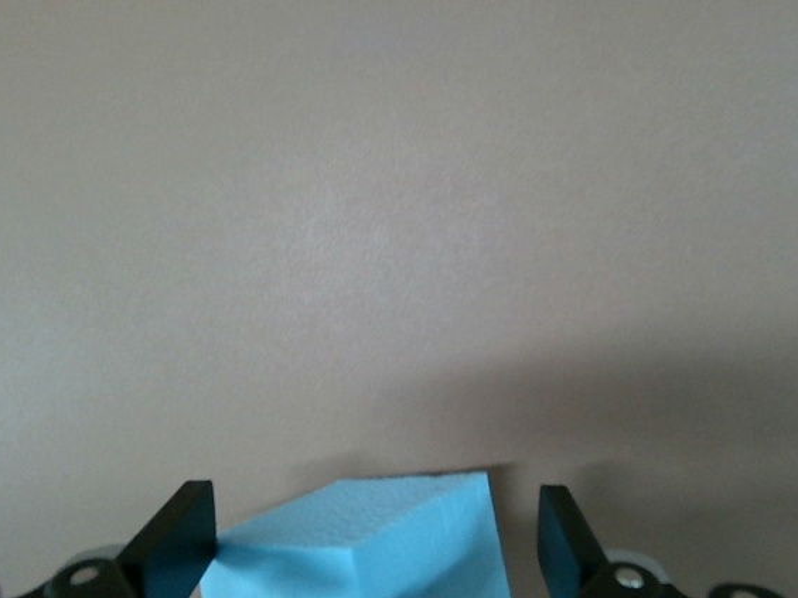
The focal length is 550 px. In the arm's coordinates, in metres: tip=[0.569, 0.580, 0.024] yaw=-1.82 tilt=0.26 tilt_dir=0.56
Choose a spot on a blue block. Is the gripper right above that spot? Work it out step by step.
Blue block: pixel (379, 554)
Spot straight below the gripper: (383, 495)
Gap right in the image ≈ 0.008 m
Gap up in the image ≈ -0.002 m
Image right, in the arm's axes = (cos(yaw), sin(yaw)) = (cos(-1.82), sin(-1.82)) = (-0.247, -0.969)
Image up, in the arm's axes = (-sin(yaw), cos(yaw)) = (0.969, -0.247)
Move = gap right * image right + gap up * image up = 0.008 * (-0.247, -0.969) + (-0.002) * (0.969, -0.247) = (-0.004, -0.007) m
Target = tip + move = (0.569, 0.580) + (-0.004, -0.007) = (0.565, 0.573) m
Distance to move = sqrt((-0.004)^2 + (-0.007)^2) = 0.008 m
Lined up (within 0.02 m)? 0.008 < 0.02, so yes
